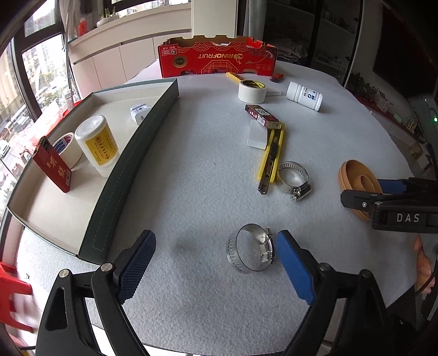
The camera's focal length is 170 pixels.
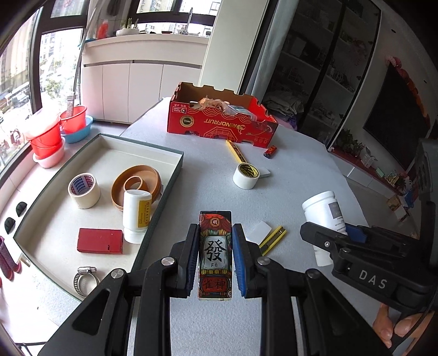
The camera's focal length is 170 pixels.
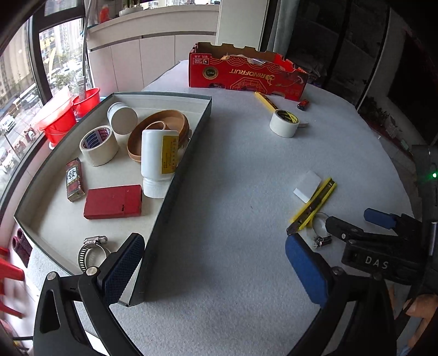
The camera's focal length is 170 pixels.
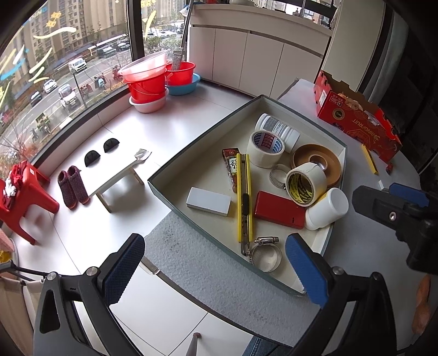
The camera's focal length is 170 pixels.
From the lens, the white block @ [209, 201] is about 194 mm away.
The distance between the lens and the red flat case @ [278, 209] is 192 mm.
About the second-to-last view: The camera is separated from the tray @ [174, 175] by 150 mm.
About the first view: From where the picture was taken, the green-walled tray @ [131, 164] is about 151 mm away.
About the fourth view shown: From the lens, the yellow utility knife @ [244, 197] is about 193 mm away.
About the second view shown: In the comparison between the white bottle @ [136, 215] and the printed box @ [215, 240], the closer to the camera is the printed box.
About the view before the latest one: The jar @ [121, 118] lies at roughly 181 mm from the camera.
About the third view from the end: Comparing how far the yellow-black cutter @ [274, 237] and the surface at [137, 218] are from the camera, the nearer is the surface at [137, 218].
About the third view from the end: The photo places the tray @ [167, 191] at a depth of 249 mm.
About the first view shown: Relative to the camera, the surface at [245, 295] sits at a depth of 104 mm.
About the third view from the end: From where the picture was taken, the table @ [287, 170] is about 423 mm away.
